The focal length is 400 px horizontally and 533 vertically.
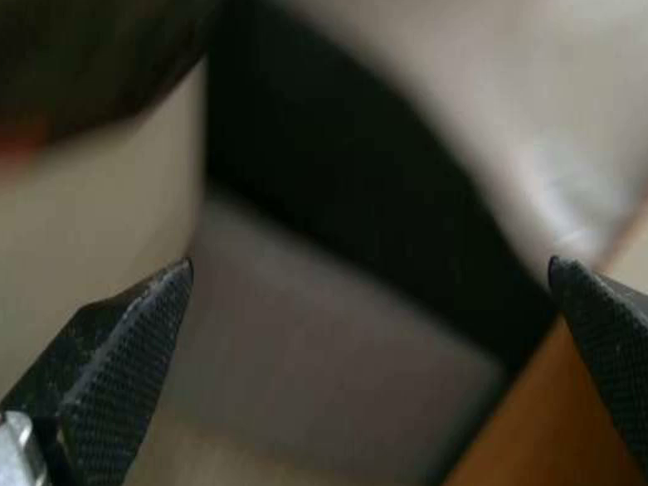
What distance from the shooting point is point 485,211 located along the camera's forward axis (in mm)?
366

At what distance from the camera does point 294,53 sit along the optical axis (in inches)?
12.79

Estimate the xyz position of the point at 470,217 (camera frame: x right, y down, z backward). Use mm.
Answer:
(136, -17, -369)

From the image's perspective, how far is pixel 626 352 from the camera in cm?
8.6

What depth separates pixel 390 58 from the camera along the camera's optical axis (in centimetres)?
32.1

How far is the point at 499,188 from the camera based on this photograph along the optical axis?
1.187 feet

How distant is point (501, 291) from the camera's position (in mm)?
402

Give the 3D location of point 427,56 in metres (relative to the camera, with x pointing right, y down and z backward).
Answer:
(0.082, -0.110, -0.320)

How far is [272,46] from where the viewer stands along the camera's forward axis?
1.067 ft

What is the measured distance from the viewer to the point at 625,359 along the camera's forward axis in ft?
0.28

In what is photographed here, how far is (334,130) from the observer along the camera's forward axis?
346mm

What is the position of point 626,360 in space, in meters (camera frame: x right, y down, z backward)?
(0.067, 0.020, -0.086)
